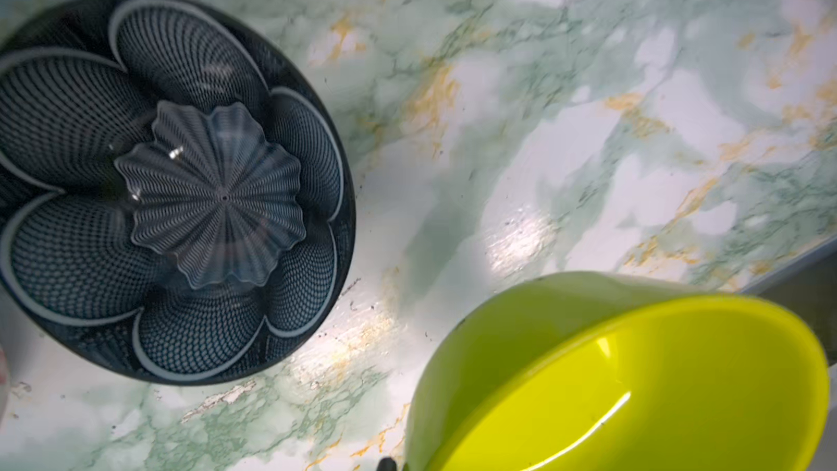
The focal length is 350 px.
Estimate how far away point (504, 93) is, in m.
0.174
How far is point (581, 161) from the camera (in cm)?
18.8
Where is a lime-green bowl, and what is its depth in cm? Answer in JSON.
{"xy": [613, 445], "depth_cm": 13.1}
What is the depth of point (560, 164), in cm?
18.7
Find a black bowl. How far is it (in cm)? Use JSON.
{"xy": [158, 184], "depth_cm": 14.7}
